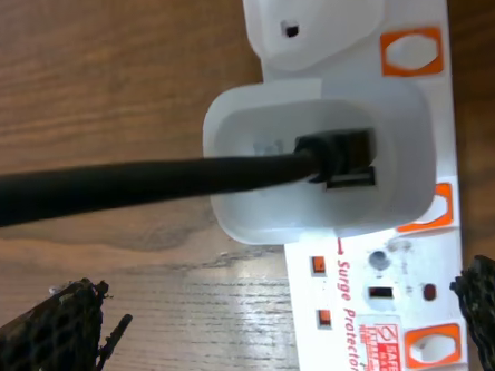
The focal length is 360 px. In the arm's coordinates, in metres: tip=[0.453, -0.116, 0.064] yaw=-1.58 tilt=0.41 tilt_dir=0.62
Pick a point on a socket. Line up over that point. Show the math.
Socket: at (404, 293)
Going straight down, the gripper lands at: (298, 246)
Offset right in the picture ~ 0.039 m
Offset up in the picture ~ -0.015 m
Picture right, in the arm's axes = (cos(yaw), sin(yaw)) = (cos(-1.58), sin(-1.58)) = (-0.009, -1.000)
Picture up, in the arm's axes = (-sin(yaw), cos(yaw)) = (1.000, -0.009)
Move = offset right * picture right + offset up * picture up = 0.039 * (-0.009, -1.000) + (-0.015) * (1.000, -0.009) = (-0.015, -0.039) m
Target = tip + move = (0.453, -0.116) + (-0.015, -0.039) = (0.438, -0.155) m
Length of the move = sqrt((-0.015)**2 + (-0.039)**2) = 0.042 m
Lined up to begin with (within 0.02 m)? 0.042 >= 0.02, so no
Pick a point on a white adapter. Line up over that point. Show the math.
White adapter: at (332, 212)
Going straight down, the gripper lands at: (298, 246)
Offset right in the picture ~ 0.016 m
Offset up in the picture ~ 0.022 m
Picture right, in the arm's axes = (cos(yaw), sin(yaw)) = (cos(-1.58), sin(-1.58)) = (-0.009, -1.000)
Picture up, in the arm's axes = (-sin(yaw), cos(yaw)) = (1.000, -0.009)
Move = offset right * picture right + offset up * picture up = 0.016 * (-0.009, -1.000) + 0.022 * (1.000, -0.009) = (0.022, -0.016) m
Target = tip + move = (0.453, -0.116) + (0.022, -0.016) = (0.475, -0.132) m
Length of the move = sqrt(0.022**2 + (-0.016)**2) = 0.027 m
Lined up to begin with (within 0.02 m)? 0.027 >= 0.02, so no
